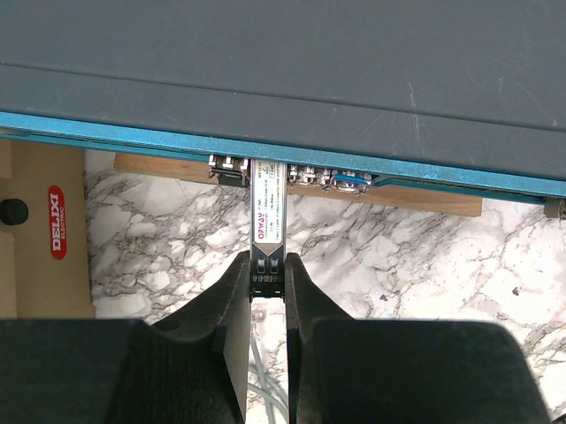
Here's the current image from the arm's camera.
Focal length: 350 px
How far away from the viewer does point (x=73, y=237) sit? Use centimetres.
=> Depth: 39.0 cm.
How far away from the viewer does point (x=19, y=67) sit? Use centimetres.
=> Depth: 11.5 cm.
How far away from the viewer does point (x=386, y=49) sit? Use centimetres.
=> Depth: 11.3 cm.
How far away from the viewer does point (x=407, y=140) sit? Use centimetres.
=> Depth: 11.2 cm.
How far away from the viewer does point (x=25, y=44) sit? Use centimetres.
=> Depth: 11.5 cm.
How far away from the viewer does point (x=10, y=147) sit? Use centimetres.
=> Depth: 27.9 cm.
